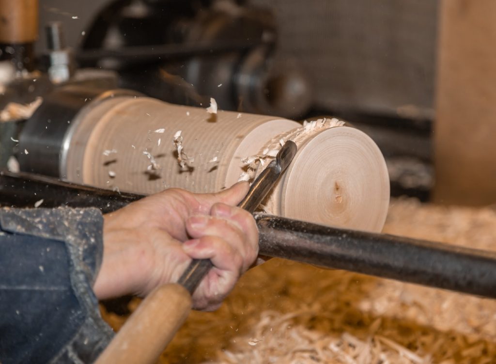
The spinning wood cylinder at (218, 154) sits 49.1 cm from the camera.
